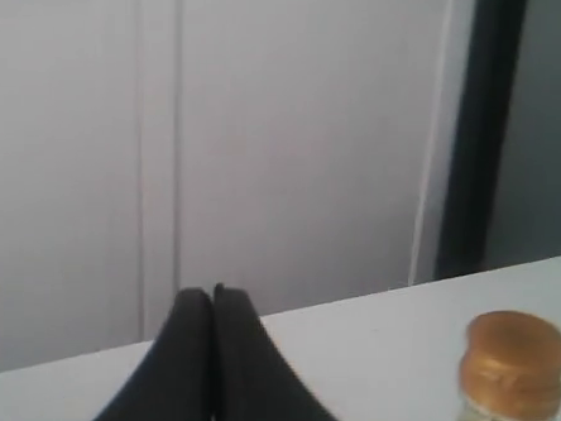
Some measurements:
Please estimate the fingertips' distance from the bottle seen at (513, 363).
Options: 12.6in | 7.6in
7.6in
